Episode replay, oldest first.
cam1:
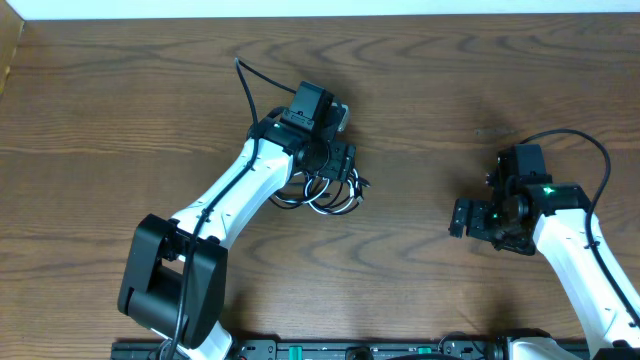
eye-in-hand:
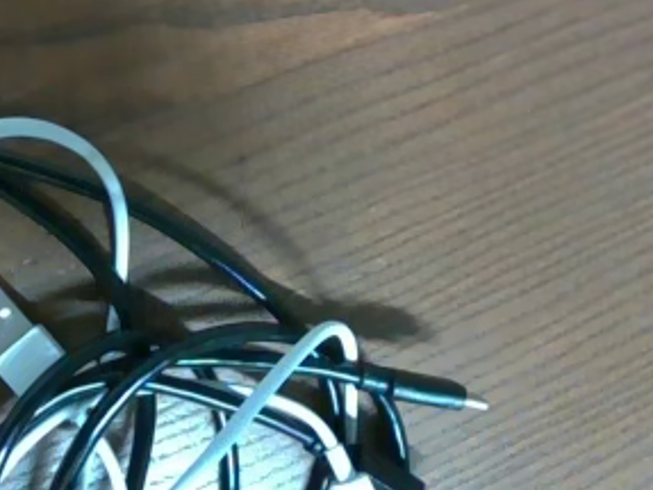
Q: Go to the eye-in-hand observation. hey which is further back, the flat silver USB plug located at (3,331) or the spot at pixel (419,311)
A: The spot at pixel (419,311).
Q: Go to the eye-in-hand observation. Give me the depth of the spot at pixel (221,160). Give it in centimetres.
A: 17.6 cm.
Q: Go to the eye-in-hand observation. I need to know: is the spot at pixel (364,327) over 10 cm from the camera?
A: Yes.
